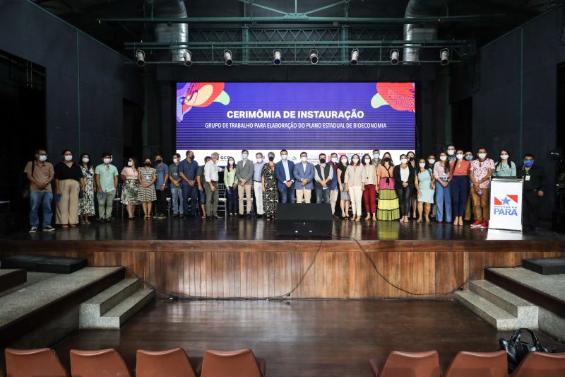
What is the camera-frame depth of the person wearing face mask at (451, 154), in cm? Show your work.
Edges: (449, 145), (453, 161)
Actual size across the view ≈ 30.4 cm
Apparent size = sqrt((453 - 449)^2 + (161 - 145)^2) = 16 px
Focal length ≈ 370 px
Distance = focal length * actual size / apparent size = 370 * 30.4 / 16 = 703.0 cm
